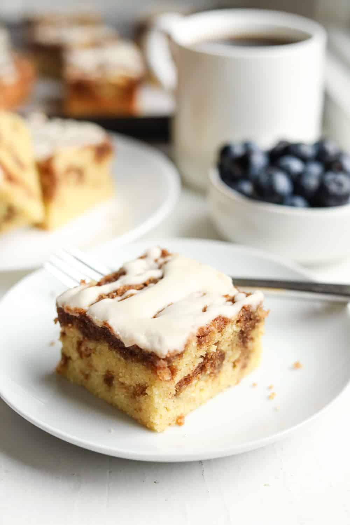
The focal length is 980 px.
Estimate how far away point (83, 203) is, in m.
0.499
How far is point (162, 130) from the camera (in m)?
0.598
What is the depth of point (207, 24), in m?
0.521
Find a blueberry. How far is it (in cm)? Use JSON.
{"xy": [273, 185], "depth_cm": 42.6}
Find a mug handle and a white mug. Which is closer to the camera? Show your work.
Mug handle: pixel (161, 50), depth: about 56.8 cm
White mug: pixel (238, 81), depth: about 48.5 cm
Compare the depths: 48.5 < 56.8
Closer: white mug
